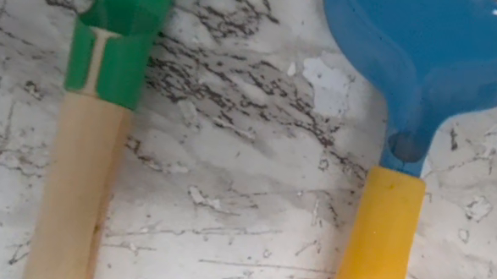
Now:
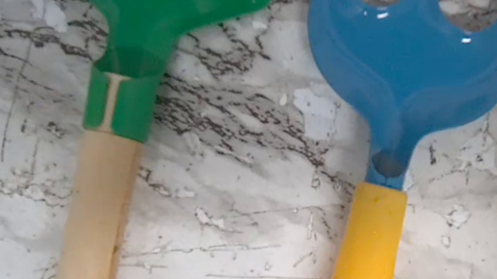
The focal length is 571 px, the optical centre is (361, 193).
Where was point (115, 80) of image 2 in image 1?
[102, 37]
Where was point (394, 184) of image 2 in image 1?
[412, 170]
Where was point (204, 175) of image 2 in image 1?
[200, 149]
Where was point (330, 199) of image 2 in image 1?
[339, 183]
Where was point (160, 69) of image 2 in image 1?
[154, 28]
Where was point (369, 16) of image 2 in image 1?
out of view
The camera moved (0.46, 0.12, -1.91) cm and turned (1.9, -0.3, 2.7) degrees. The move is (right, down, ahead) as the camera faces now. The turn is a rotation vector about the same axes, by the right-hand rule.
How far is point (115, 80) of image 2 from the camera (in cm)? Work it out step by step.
Same point in image 1: (102, 37)
Lens distortion: small, but non-square pixels can throw off triangulation
Depth ~ 16.8 cm
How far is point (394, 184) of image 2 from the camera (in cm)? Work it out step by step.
Same point in image 1: (412, 170)
Lens distortion: small
With the camera's turn undone = (412, 170) rotated by (-1.9, 0.3, -2.7) degrees = (414, 186)
Disparity in x = 414 - 394 = 20 px
Pixels from centre = 414 - 361 = 53 px
Depth = (focal length * move right - pixels from centre * move ahead) / disparity = (571 * 0.46 - 53 * (-1.91)) / 20 = (262.66 - (-101.23)) / 20 = 363.89 / 20 = 18.2 cm
